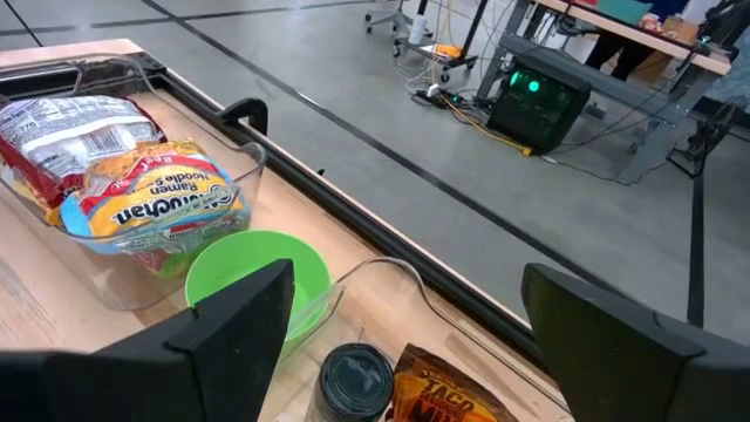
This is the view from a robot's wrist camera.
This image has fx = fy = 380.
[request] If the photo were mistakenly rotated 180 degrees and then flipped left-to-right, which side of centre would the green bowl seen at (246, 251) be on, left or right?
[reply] Left.
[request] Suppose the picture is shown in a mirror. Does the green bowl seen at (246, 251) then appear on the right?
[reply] Yes.
